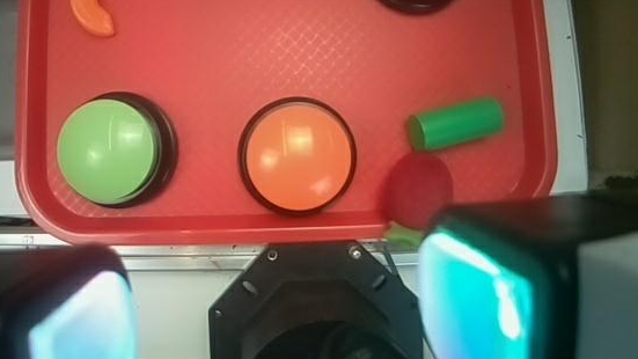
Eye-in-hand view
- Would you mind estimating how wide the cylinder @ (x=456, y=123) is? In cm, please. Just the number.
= 3.1
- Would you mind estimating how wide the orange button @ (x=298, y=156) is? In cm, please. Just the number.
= 8.5
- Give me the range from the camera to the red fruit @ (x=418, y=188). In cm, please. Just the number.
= 26.6
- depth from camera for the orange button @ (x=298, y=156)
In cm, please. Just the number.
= 27.5
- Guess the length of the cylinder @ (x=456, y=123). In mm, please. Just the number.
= 72
